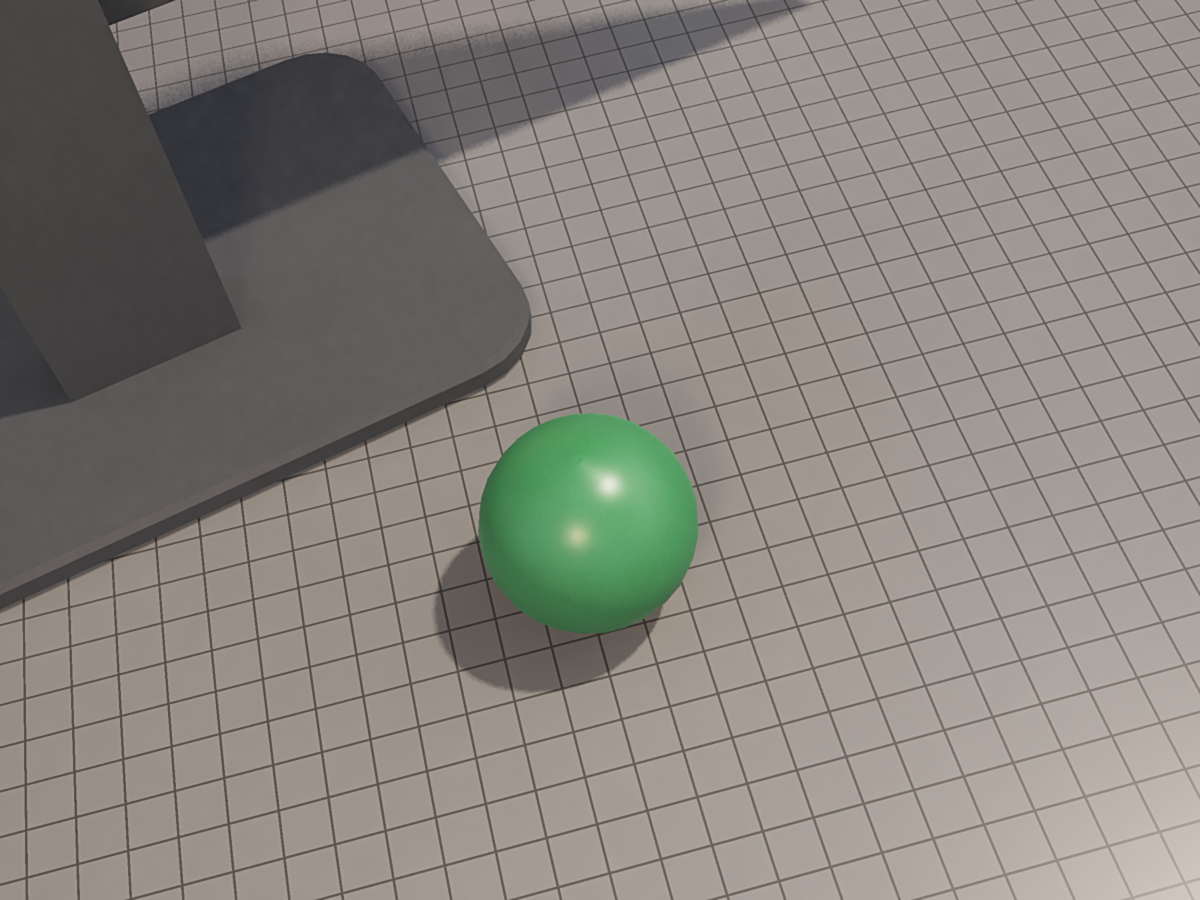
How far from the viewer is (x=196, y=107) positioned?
0.524m

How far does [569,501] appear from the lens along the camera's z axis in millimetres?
357

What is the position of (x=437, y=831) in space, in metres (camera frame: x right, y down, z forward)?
(-0.040, 0.094, 0.369)

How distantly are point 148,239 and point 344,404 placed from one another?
7.2 cm

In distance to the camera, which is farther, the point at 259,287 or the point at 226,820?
the point at 259,287

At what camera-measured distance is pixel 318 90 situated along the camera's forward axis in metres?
0.524

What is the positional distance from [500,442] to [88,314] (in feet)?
0.406

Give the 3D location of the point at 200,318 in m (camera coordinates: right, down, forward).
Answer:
(-0.121, -0.040, 0.450)

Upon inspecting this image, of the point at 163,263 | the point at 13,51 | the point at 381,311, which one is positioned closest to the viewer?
the point at 13,51

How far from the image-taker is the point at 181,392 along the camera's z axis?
0.447 meters

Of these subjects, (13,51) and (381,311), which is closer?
(13,51)

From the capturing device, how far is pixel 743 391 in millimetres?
441

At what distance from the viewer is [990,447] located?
42.1 cm

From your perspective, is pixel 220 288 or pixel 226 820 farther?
pixel 220 288

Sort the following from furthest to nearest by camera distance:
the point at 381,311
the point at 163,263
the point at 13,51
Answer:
the point at 381,311
the point at 163,263
the point at 13,51

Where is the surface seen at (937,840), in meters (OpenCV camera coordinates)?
(0.081, 0.093, 0.356)

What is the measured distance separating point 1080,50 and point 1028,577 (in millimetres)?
215

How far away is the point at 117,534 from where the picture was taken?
42.0 centimetres

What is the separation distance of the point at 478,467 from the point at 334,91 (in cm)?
16.9

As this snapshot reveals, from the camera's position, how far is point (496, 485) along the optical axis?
1.217ft

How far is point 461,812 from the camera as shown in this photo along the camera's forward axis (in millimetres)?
371

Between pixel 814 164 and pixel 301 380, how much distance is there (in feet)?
0.600

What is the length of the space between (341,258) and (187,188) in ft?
0.221
